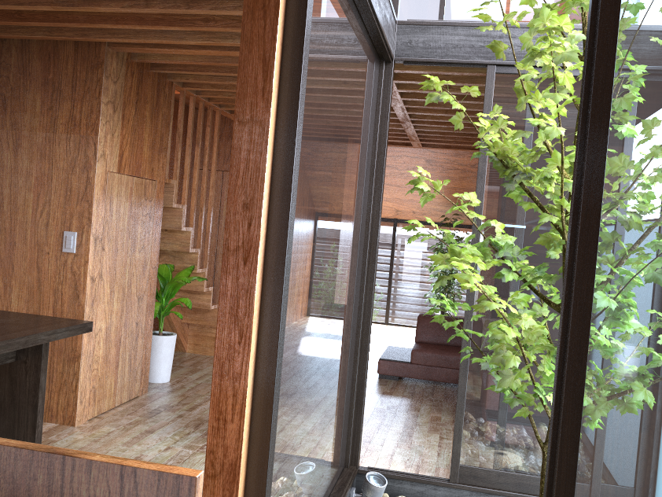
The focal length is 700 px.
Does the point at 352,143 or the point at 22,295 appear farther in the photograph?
the point at 22,295

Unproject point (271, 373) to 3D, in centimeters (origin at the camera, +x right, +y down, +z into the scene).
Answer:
(-16, 34, 187)

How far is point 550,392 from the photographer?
8.53 ft

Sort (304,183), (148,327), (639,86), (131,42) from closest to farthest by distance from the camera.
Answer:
(639,86) → (304,183) → (131,42) → (148,327)

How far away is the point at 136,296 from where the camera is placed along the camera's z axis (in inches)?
190

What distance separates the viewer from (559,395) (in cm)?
175

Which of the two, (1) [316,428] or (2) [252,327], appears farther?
(1) [316,428]

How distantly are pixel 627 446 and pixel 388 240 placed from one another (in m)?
8.55

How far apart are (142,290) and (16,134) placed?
1340 millimetres

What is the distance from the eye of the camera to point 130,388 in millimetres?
4876

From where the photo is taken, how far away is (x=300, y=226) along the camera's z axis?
2.31 m

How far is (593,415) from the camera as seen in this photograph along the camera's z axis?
1.70 meters

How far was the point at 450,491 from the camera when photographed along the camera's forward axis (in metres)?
3.80

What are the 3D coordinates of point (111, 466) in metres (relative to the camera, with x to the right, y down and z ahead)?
(-0.34, 0.33, 1.06)

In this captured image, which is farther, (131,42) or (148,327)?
(148,327)

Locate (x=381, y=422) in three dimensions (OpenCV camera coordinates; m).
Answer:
(0.36, 1.22, 4.91)

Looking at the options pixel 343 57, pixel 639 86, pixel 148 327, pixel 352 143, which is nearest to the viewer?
pixel 639 86

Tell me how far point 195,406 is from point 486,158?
264 cm

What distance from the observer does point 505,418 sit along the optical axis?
377cm

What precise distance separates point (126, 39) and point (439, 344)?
13.4ft

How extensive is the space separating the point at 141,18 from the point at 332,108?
1.53 meters

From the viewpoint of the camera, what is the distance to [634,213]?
1.68 meters

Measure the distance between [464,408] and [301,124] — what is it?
238 centimetres
